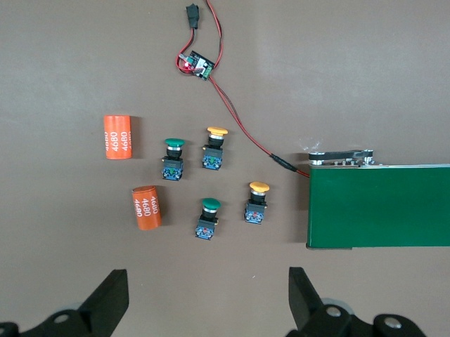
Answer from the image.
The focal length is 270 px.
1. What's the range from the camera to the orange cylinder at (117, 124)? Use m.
Approximately 0.49 m
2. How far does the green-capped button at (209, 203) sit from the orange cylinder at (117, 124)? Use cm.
Approximately 23 cm
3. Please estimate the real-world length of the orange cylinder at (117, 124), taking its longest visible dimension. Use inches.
Approximately 3 in
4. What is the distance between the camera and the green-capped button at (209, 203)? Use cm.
Approximately 54 cm
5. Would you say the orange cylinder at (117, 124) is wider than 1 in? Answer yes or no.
Yes
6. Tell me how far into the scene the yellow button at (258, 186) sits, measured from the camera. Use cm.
Approximately 52 cm
